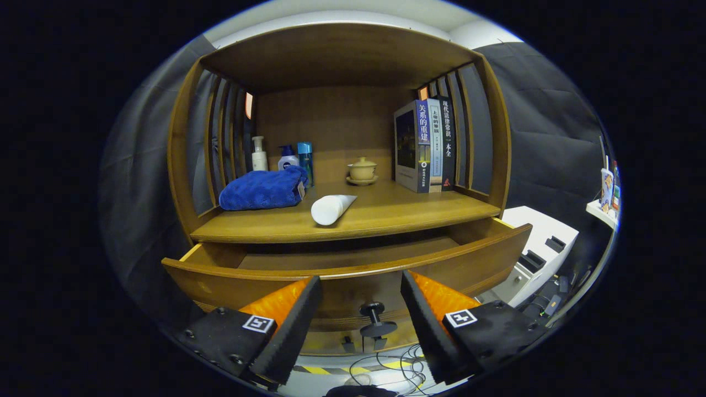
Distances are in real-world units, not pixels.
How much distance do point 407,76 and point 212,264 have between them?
722 mm

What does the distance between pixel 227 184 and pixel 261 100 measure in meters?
0.38

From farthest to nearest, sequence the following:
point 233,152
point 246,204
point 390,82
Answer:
point 390,82, point 233,152, point 246,204

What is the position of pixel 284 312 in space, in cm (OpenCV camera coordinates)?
(-4.3, 7.2, 8.2)

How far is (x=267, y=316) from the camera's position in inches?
2.90

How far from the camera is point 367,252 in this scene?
1.214 feet

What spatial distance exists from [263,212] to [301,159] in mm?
243

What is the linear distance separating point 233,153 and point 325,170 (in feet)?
0.97

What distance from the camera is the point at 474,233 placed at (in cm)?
31.4

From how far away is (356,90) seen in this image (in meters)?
0.49

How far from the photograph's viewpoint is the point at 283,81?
0.38 metres

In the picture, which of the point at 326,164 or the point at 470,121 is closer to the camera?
the point at 470,121

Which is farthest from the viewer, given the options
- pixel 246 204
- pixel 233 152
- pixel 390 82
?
pixel 390 82

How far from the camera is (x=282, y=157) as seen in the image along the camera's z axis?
0.48 m

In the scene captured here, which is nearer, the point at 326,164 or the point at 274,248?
the point at 274,248

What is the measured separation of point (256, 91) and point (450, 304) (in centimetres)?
70.9

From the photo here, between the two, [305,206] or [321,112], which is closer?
[305,206]

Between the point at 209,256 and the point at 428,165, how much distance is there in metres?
0.49

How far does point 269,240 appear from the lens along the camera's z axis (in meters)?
0.22

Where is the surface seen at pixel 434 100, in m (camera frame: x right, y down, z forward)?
(0.184, -0.291, 0.334)

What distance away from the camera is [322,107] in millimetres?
496

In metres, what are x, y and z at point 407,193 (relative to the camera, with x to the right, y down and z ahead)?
(0.114, -0.031, 0.405)

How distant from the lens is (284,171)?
1.345 feet
